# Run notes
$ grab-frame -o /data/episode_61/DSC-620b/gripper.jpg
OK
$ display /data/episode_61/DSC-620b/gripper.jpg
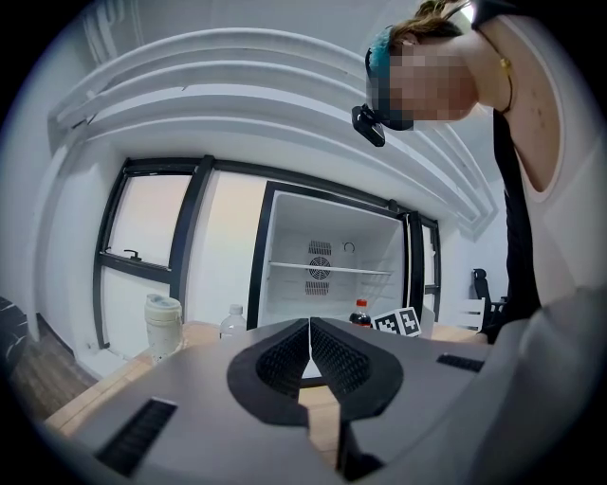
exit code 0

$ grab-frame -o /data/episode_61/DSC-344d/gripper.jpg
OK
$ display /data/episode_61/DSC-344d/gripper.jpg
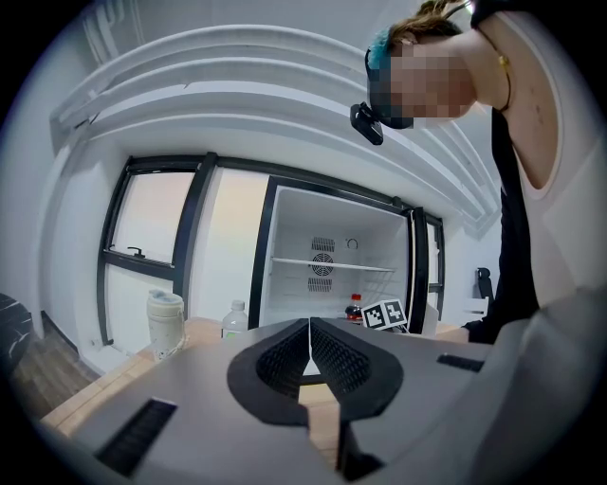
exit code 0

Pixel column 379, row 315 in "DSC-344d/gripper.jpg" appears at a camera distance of 0.30 m.
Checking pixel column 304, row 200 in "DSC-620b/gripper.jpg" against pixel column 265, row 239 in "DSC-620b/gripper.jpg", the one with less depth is pixel column 265, row 239 in "DSC-620b/gripper.jpg".
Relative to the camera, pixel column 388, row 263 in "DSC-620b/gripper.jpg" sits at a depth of 0.41 m.
